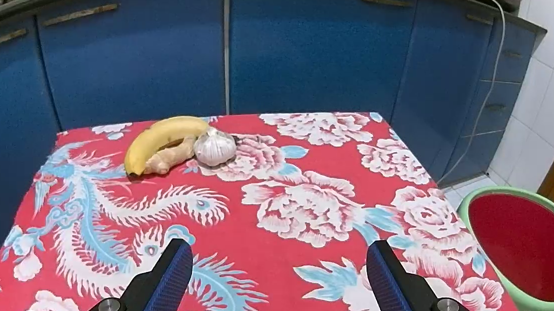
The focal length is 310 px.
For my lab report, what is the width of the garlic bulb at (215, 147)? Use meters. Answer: Close to 0.053 m.
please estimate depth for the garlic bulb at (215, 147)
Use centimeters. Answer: Roughly 37.9 cm from the viewpoint.
